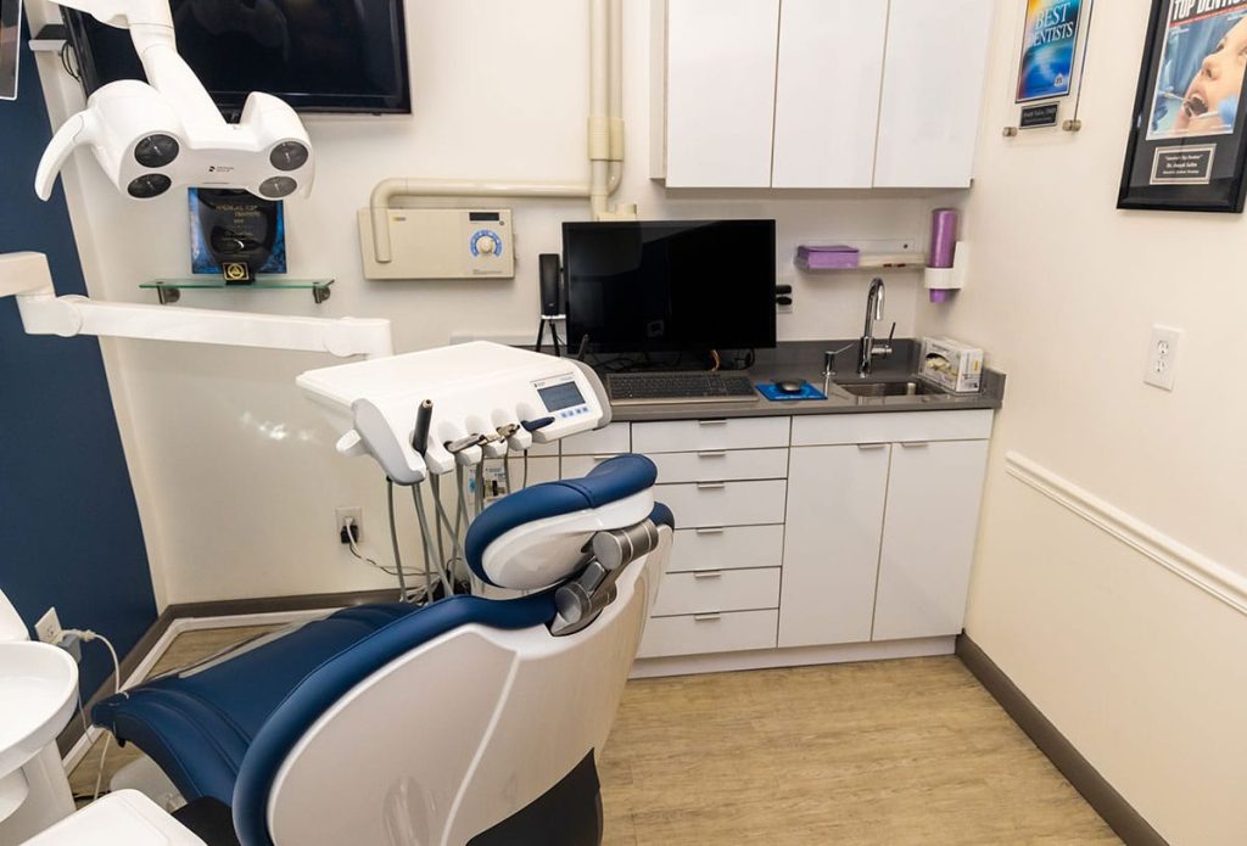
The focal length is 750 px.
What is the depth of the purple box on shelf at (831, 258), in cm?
252.5
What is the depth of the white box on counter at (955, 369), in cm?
234.0
